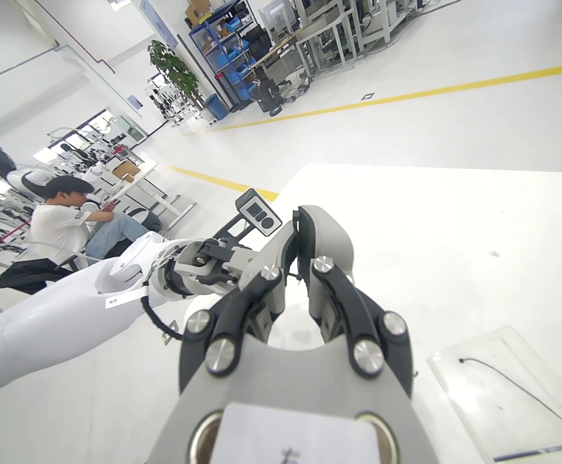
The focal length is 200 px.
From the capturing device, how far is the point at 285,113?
341.5 centimetres

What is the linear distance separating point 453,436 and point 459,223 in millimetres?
288

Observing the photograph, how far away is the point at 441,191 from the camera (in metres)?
0.40

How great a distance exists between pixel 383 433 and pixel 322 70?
4765mm

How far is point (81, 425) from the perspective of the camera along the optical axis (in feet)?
4.33

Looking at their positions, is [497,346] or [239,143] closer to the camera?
[497,346]

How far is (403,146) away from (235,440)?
74.39 inches

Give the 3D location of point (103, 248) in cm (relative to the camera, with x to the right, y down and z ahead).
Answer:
(-182.7, 29.0, 184.2)

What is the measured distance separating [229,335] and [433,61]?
10.471 feet

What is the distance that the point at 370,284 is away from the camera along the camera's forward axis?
346 mm

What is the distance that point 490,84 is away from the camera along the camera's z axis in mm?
1586

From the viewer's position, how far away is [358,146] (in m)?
1.87

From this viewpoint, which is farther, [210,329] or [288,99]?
[288,99]

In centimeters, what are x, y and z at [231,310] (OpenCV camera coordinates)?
(-2.4, 3.4, 7.1)

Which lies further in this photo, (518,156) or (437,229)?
(518,156)

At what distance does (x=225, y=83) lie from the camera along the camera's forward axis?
459.5 cm

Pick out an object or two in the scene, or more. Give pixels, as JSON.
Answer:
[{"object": "clear tray", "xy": [504, 351]}]

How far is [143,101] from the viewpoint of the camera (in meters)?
5.42
